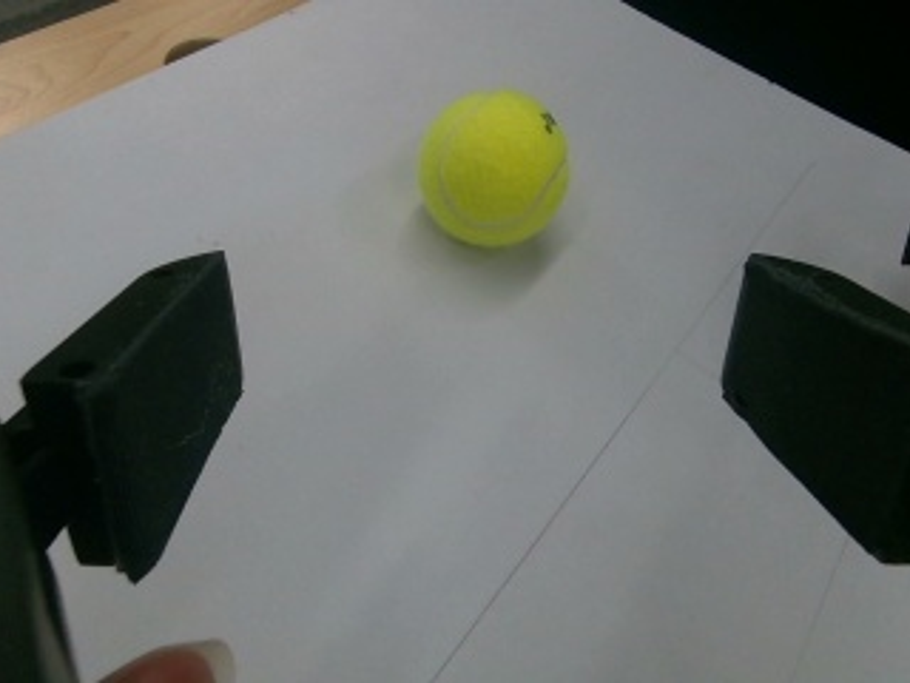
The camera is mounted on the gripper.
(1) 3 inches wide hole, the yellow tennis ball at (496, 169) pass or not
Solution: Yes
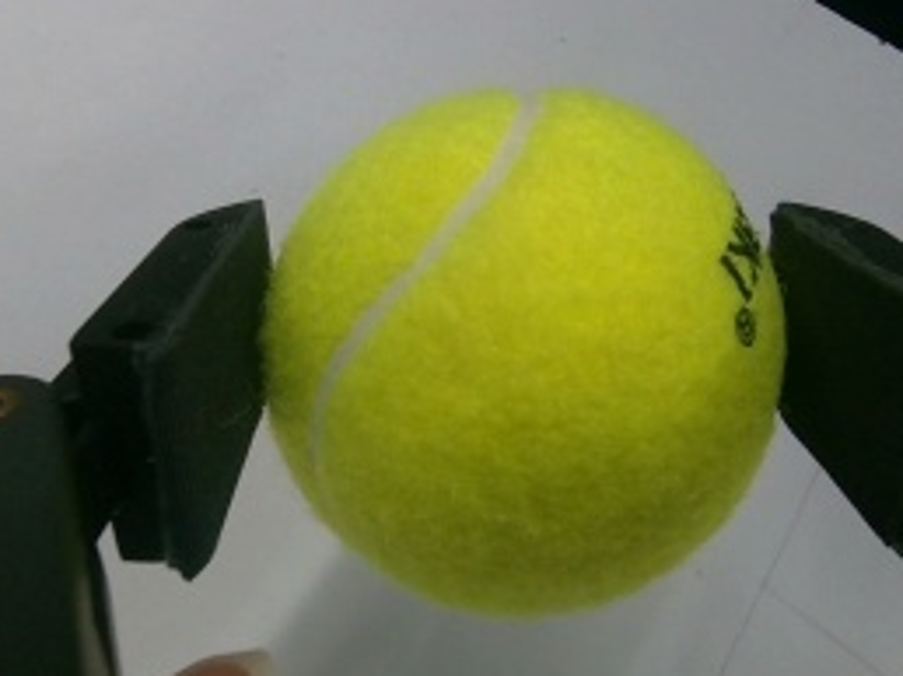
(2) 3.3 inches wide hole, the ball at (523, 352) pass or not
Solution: Yes
